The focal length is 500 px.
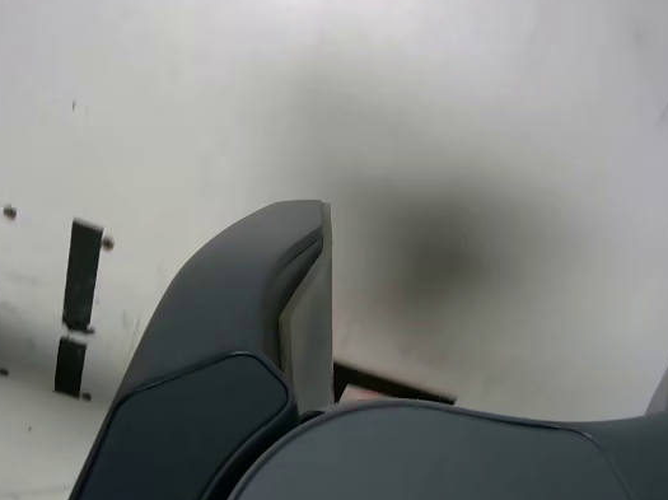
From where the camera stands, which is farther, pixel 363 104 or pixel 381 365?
pixel 381 365

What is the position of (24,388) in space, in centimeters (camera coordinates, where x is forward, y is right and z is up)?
(37.5, -24.4, -10.9)

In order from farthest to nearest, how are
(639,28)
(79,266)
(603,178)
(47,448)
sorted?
(47,448) → (79,266) → (603,178) → (639,28)

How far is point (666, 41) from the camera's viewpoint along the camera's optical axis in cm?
26.8

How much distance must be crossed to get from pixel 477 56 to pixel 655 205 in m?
0.140

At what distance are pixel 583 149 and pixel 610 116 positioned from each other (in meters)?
0.021

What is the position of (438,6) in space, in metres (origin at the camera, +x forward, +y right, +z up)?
(0.262, 0.054, 0.125)

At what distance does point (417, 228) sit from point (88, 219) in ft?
0.692

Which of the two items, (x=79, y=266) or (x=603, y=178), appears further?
(x=79, y=266)

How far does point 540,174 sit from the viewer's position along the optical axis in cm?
29.5

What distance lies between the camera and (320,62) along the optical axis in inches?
10.79

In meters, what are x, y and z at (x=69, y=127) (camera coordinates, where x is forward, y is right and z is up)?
(0.291, -0.158, 0.073)

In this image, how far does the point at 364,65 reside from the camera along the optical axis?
0.900ft

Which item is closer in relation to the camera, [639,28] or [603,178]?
[639,28]

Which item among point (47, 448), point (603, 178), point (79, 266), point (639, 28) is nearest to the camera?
point (639, 28)

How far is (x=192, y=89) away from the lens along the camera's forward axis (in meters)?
0.281

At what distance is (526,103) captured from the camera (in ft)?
0.920

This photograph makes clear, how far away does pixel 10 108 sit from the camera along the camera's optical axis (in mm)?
287

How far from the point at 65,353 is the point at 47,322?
28mm

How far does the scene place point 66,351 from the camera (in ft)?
1.177

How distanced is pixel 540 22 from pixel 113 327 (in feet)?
1.075

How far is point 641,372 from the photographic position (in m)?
0.349

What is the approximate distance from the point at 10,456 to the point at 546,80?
49.3 centimetres
